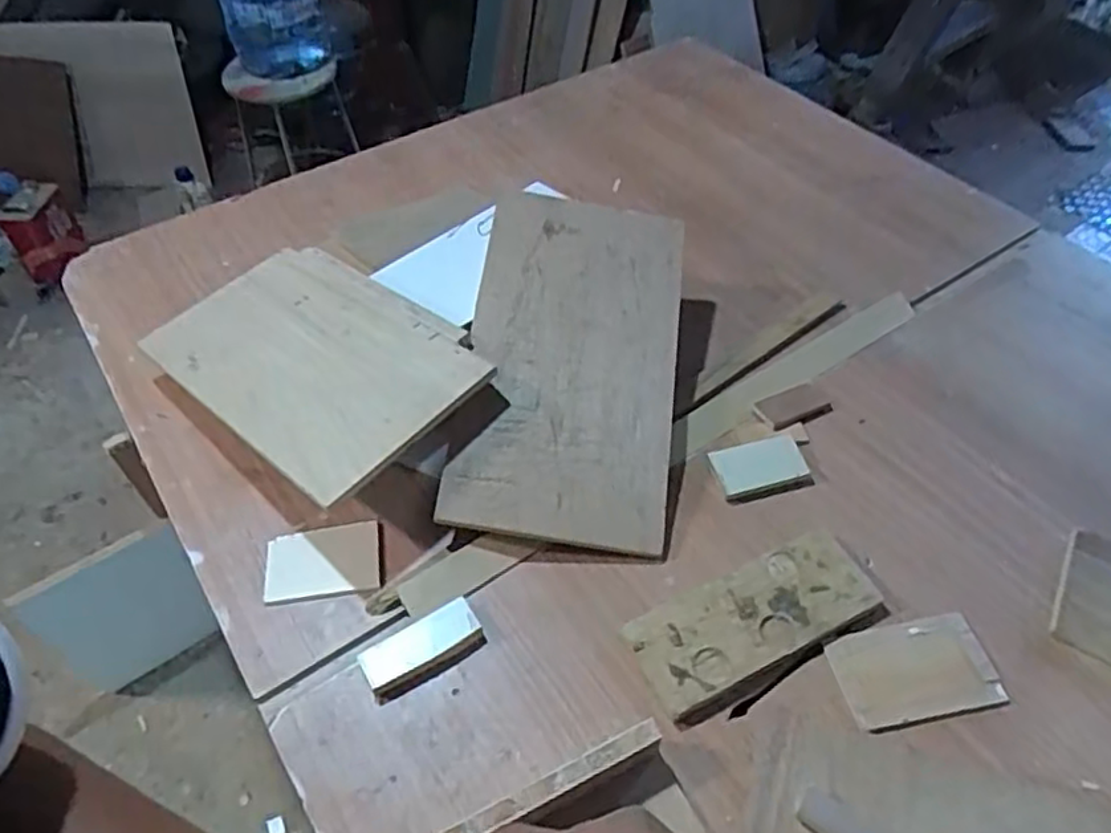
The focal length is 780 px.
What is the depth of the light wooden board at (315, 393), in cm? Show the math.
Edges: (234, 278), (405, 449)
True span ≈ 26.5 cm
Span in the image = √((405 − 234)² + (449 − 278)²) = 242 px
Depth = focal length × true span ÷ span in the image = 780 × 26.5 ÷ 242 = 85.4 cm
